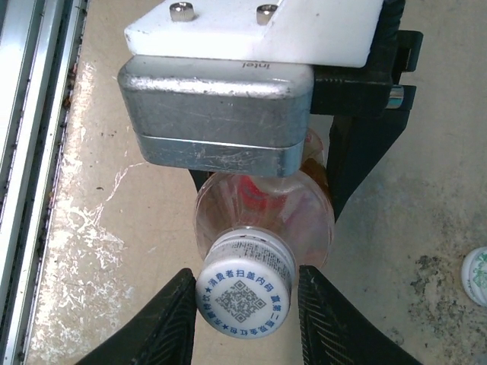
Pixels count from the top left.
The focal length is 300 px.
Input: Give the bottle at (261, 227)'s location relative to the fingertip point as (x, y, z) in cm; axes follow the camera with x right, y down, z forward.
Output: (0.4, -1.7, 0.5)
